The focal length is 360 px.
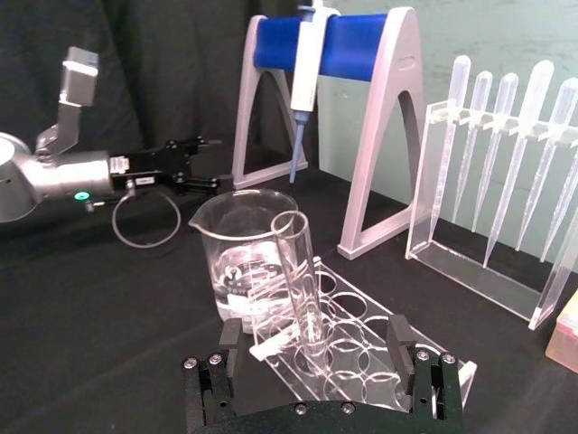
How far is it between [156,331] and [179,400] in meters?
0.09

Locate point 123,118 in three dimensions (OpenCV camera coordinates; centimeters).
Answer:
(-37.5, -22.4, 80.4)

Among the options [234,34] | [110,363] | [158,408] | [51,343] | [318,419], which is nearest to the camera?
[318,419]

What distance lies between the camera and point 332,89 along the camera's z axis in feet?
3.25

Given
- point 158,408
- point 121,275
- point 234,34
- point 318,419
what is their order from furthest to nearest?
point 234,34, point 121,275, point 158,408, point 318,419

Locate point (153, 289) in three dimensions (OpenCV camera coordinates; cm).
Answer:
(-15.9, 8.5, 41.7)

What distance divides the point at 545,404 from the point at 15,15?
3.052 ft

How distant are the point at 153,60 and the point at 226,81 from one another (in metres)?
0.18

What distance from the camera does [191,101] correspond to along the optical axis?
2.927ft

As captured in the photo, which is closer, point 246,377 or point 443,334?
point 246,377

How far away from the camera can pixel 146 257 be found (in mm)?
476

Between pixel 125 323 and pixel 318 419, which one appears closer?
pixel 318 419

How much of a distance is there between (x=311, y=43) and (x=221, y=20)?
519 millimetres

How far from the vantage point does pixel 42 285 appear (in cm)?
43.3

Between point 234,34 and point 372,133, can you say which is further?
point 234,34

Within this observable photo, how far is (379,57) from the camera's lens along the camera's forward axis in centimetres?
36.8

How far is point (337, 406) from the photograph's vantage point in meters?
0.10

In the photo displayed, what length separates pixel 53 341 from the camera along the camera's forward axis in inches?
14.06

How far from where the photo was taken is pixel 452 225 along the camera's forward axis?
0.51m

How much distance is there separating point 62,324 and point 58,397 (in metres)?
0.09

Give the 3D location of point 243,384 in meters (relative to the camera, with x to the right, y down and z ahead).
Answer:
(-0.039, 0.146, 0.309)

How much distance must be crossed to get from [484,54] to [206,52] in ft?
1.99

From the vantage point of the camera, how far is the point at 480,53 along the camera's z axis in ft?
2.20
